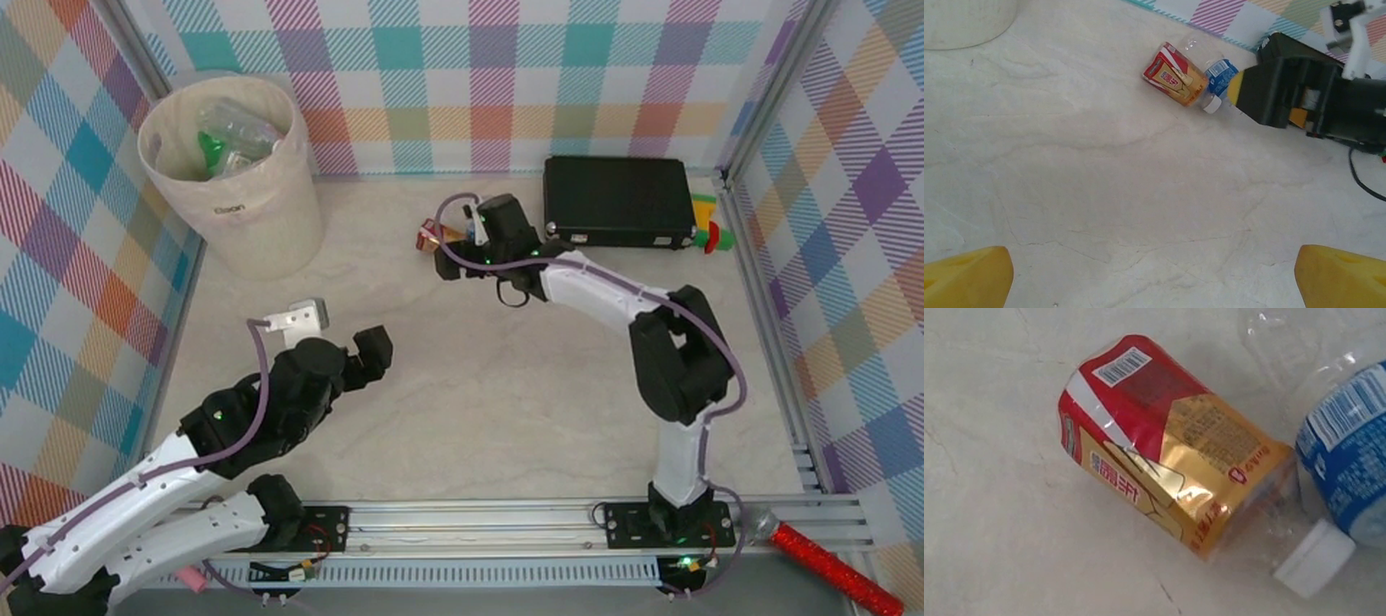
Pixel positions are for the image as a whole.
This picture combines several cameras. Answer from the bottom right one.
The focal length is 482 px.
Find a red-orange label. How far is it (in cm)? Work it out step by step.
Position in the image: (1177, 460)
Opposite edges: (1075, 372), (1257, 511)
Apparent size = sqrt((1257 - 1075)**2 + (511 - 372)**2) = 229 px
Actual size ~ 9.4 cm
Distance = focal length * actual size / apparent size = 482 * 9.4 / 229 = 19.8 cm
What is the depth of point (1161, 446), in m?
0.19
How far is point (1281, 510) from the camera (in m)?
0.19
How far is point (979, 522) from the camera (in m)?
0.27
